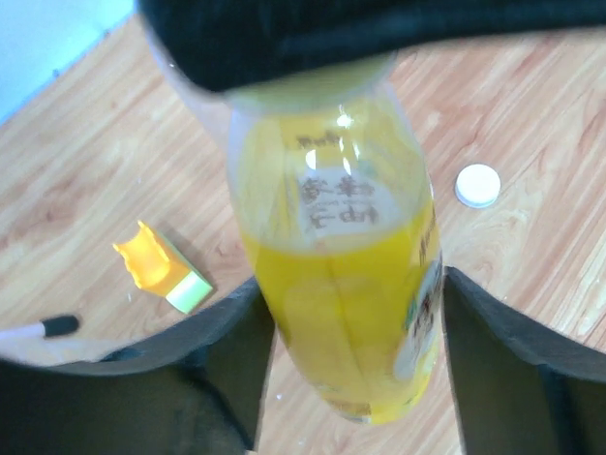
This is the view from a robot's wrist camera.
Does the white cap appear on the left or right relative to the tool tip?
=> right
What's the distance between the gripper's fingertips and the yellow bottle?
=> 6.0cm
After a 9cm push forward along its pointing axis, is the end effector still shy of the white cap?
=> yes
